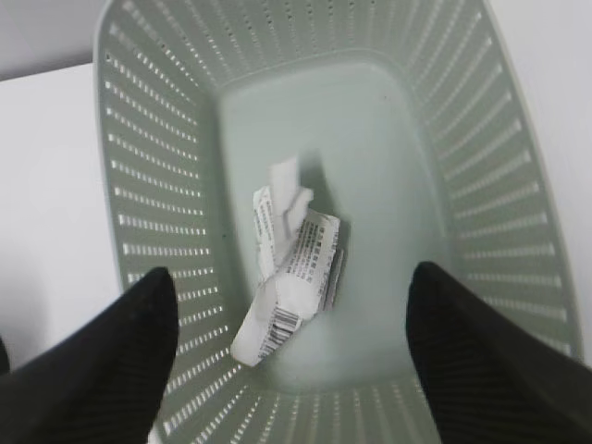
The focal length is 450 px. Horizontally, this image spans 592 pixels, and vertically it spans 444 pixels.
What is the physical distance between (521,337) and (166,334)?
0.257ft

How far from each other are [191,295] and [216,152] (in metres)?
0.085

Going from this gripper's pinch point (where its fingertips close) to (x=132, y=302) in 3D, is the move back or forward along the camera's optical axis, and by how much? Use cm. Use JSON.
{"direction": "back", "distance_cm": 2.5}

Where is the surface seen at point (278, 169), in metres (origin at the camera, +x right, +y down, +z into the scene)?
(-0.010, -0.019, 0.241)

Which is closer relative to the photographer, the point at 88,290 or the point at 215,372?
the point at 215,372

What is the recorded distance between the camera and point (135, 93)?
0.208m

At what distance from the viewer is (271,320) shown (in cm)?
23.8

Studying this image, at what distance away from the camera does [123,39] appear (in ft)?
0.641

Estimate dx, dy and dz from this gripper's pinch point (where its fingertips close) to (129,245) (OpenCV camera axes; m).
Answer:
(-0.065, -0.009, 0.059)

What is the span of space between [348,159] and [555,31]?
0.420 feet

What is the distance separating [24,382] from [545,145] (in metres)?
0.245

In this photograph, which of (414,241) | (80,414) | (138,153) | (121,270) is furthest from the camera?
(414,241)

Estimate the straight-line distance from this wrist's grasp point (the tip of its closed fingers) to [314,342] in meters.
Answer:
0.124

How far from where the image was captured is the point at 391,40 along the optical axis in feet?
0.784

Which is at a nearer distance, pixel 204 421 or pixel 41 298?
pixel 204 421

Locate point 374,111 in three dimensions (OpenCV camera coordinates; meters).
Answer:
(0.042, -0.052, 0.252)

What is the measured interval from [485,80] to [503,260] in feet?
0.246

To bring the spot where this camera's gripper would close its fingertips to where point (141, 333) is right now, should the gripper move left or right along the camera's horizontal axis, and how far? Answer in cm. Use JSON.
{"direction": "left", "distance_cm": 3.2}

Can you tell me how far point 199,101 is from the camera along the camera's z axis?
26.2cm

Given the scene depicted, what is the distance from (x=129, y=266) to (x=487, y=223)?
0.153 meters

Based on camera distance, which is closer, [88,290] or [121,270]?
[121,270]

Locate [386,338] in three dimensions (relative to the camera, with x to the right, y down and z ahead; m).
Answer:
(0.045, 0.068, 0.233)

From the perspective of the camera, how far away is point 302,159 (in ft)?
0.825

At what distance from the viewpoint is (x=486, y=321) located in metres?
0.089

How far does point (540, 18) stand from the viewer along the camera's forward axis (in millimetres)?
245

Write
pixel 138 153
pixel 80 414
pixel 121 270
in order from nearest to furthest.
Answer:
pixel 80 414 < pixel 121 270 < pixel 138 153

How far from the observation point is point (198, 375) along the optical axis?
0.199 meters
